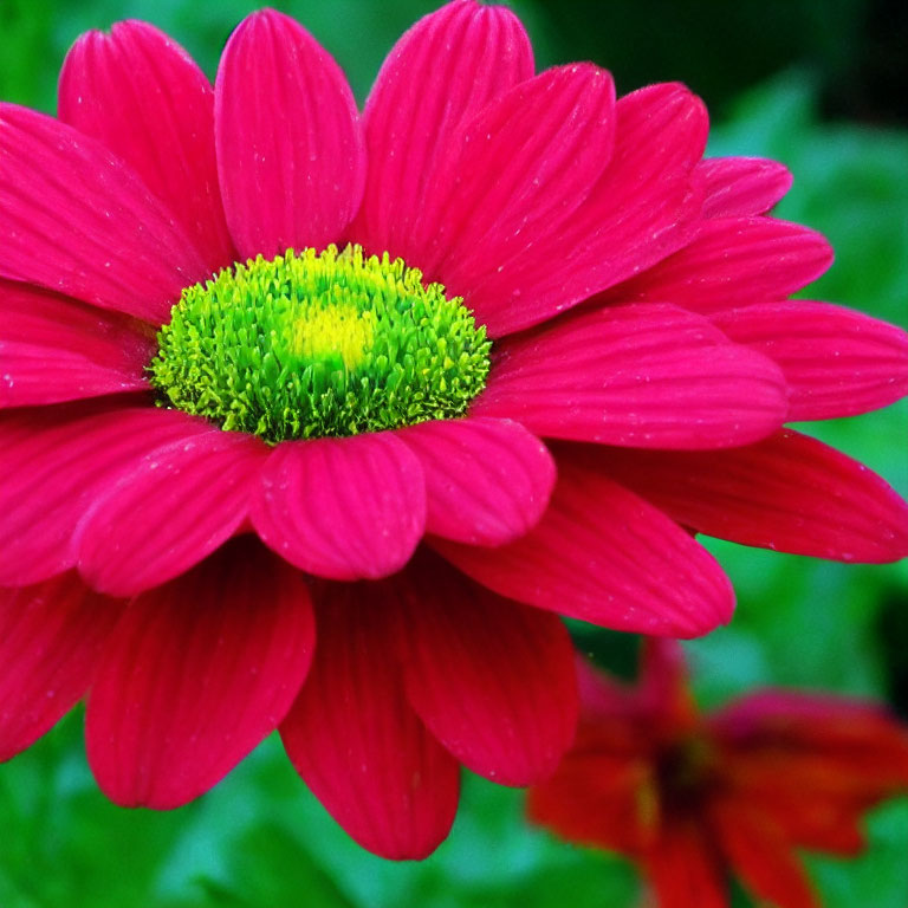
[request] Find the depth of the flower disc floret at (319, 348). Reply in plain English.
[reply] 152 mm or so.
[request] Would the pink petal at (635, 381) make it through a 21 mm-wide passage? Yes or no?
[reply] Yes
